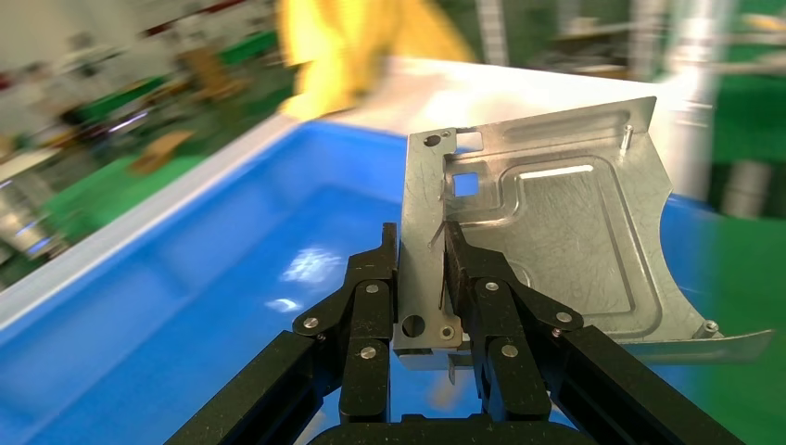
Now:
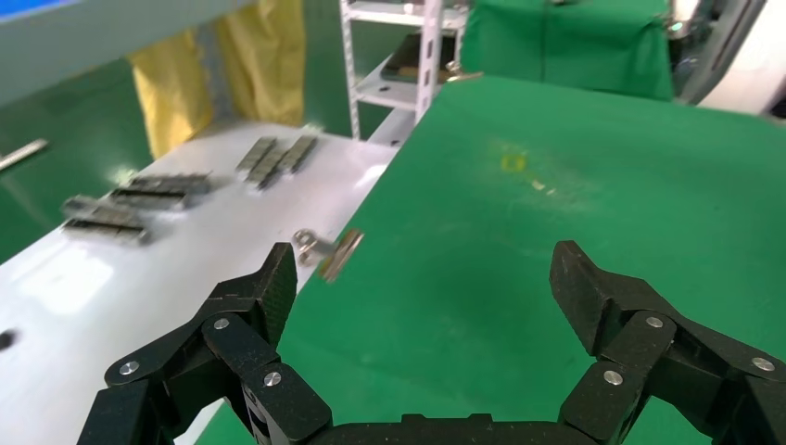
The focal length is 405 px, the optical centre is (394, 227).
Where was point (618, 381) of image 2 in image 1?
on the gripper
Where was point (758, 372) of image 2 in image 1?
on the gripper
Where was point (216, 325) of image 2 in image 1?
on the gripper
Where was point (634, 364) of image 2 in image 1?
on the gripper
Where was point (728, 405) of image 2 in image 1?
on the gripper
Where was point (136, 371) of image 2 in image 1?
on the gripper
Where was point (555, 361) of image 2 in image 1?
out of view
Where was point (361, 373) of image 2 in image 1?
out of view
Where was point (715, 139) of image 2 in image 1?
out of view
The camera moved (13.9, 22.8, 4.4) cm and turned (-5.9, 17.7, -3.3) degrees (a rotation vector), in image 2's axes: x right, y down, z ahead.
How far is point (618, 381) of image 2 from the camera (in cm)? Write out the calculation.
Match in image 1: it moves with the camera, so can't triangulate
Depth ≈ 8.4 cm
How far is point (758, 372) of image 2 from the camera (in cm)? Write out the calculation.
Match in image 1: it moves with the camera, so can't triangulate
Depth ≈ 8.9 cm
